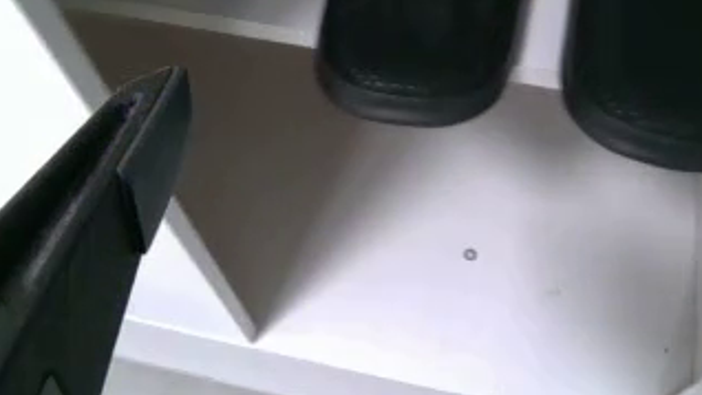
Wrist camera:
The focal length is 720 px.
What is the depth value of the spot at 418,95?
24.4cm
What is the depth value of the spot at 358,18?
25.8cm
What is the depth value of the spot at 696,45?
22.9cm
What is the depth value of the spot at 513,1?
25.0cm
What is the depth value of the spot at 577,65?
23.5cm
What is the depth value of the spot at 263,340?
44.8cm
